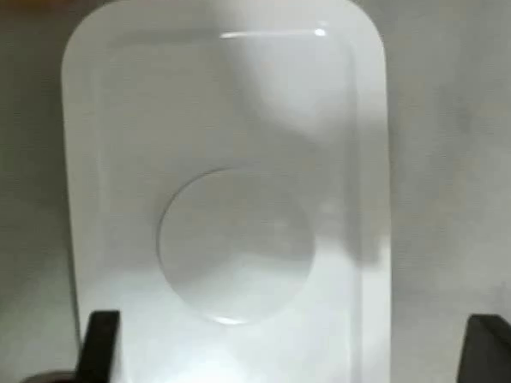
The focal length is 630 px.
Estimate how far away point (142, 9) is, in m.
0.229
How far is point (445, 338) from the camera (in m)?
0.254
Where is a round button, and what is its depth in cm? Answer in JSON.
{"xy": [237, 242], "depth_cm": 24.3}
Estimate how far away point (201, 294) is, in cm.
24.4
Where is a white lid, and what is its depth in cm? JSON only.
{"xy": [225, 96], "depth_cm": 23.5}
